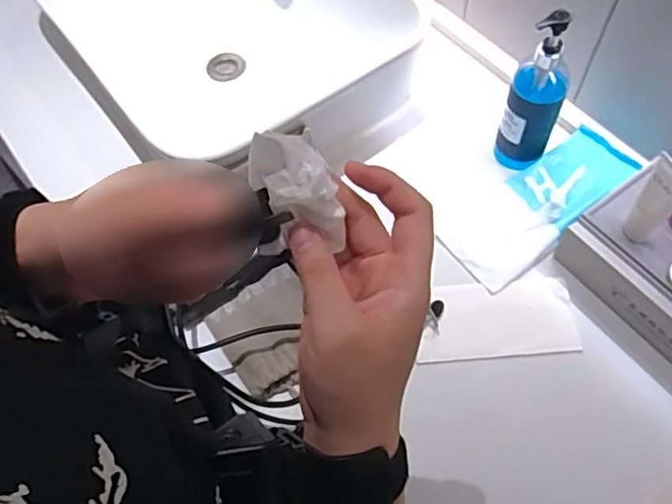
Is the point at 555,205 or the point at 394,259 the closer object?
the point at 394,259

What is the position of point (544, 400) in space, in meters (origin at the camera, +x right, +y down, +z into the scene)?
(0.217, 0.156, 0.617)

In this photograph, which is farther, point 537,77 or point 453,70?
point 453,70

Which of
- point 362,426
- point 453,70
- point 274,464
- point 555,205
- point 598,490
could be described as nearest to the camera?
point 362,426

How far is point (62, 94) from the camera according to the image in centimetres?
131.8

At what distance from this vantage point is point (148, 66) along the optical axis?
1.022m

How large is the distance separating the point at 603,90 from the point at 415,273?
562mm

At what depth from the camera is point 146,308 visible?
452 millimetres

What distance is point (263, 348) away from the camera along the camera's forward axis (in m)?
0.640

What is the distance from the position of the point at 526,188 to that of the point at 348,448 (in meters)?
0.519

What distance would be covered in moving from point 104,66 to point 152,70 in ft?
0.258

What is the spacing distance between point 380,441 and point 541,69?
1.668ft

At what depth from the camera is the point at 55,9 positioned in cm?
97.4

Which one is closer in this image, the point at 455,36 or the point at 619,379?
the point at 619,379

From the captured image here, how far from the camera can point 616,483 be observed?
56.6cm

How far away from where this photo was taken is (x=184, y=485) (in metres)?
0.364

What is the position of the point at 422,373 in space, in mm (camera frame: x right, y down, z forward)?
(92, 130, 631)

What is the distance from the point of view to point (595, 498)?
0.562m

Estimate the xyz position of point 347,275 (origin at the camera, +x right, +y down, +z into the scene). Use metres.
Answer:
(0.006, 0.013, 0.315)

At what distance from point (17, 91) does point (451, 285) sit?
109.7cm

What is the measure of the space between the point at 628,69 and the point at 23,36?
1156 mm

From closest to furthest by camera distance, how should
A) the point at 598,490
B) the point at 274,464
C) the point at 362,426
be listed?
1. the point at 362,426
2. the point at 274,464
3. the point at 598,490

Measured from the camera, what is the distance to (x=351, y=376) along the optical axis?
0.274m
